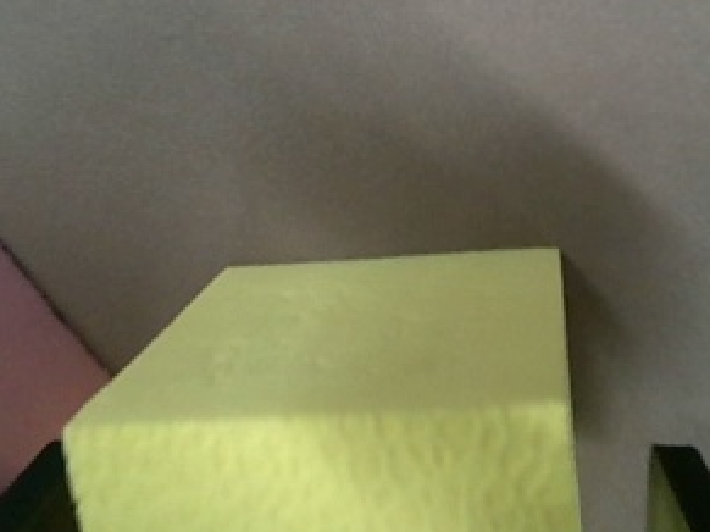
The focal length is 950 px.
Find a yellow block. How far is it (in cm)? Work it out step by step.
Location: (323, 484)
Edge pixels: (78, 513), (574, 482)
Size in the image = √((574 − 78)² + (513 − 482)²) = 497 px
Physical size ≈ 6.0 cm
Distance = focal length × physical size ÷ size in the image = 950 × 6.0 ÷ 497 = 11.5 cm
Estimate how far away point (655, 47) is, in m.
0.159
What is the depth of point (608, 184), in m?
0.163
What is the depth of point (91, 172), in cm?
17.4
